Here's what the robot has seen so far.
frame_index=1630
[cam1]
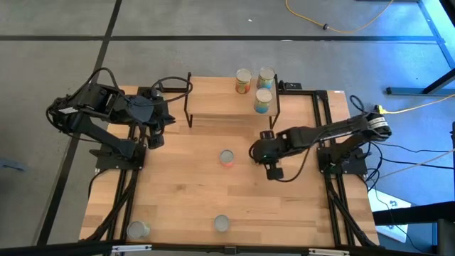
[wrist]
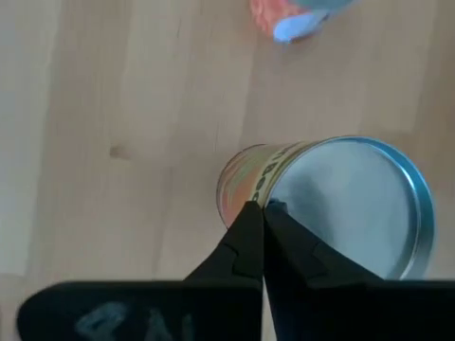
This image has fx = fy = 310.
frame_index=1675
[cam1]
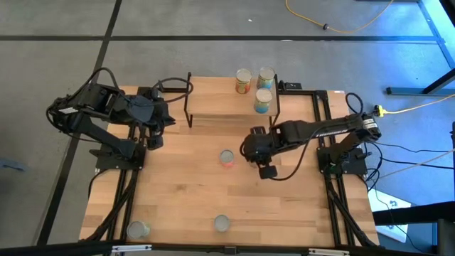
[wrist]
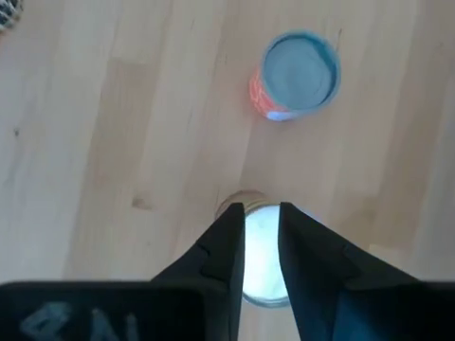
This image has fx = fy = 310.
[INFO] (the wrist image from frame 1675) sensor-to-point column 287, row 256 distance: 93 millimeters
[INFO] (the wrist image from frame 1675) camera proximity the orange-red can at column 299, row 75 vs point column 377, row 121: The orange-red can at column 299, row 75
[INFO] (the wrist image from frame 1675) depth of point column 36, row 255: 274 millimeters
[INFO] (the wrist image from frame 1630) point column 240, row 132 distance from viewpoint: 232 millimeters
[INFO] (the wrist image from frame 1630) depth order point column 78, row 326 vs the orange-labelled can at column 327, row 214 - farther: The orange-labelled can at column 327, row 214
